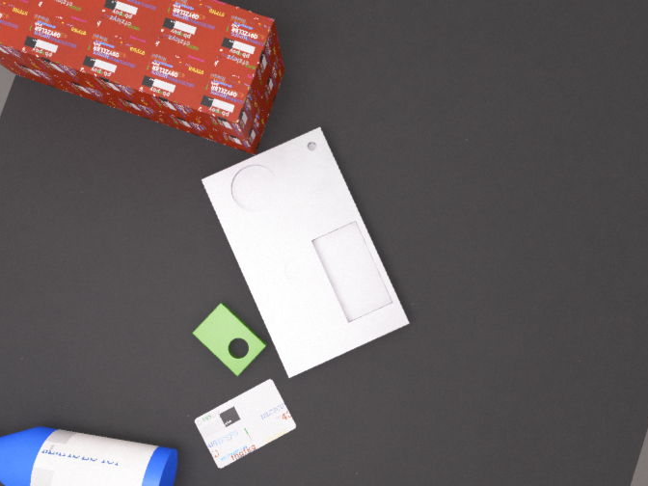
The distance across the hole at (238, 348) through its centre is 2.0cm.
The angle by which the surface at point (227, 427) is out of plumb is 90°.
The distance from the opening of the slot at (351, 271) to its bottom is 1.1cm.
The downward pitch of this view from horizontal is 85°.
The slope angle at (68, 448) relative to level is 50°.
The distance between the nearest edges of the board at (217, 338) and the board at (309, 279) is 0.8cm.
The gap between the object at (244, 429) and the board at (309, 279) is 1.8cm.
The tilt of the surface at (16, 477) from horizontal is 11°.
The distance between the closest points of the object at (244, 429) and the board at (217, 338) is 1.8cm.
